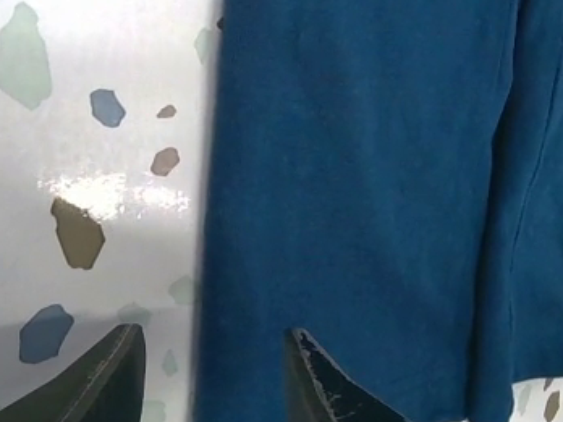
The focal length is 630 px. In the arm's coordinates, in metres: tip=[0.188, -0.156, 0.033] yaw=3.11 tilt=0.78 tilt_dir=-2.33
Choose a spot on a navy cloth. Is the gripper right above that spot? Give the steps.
Navy cloth: pixel (450, 7)
Going straight down, the gripper lands at: (160, 301)
Offset right in the image ≈ 0.103 m
Offset up in the image ≈ 0.079 m
Image right, in the arm's axes = (cos(yaw), sin(yaw)) = (cos(3.11), sin(3.11)) = (-1.000, 0.032)
Image up, in the arm's axes = (-sin(yaw), cos(yaw)) = (-0.032, -1.000)
Move = offset right * image right + offset up * image up = 0.103 * (-1.000, 0.032) + 0.079 * (-0.032, -1.000) = (-0.106, -0.076) m
Target = tip + move = (0.188, -0.156) + (-0.106, -0.076) = (0.082, -0.232) m
Distance to move = sqrt((-0.106)^2 + (-0.076)^2) = 0.130 m
Lined up (within 0.02 m)? 0.130 >= 0.02, so no
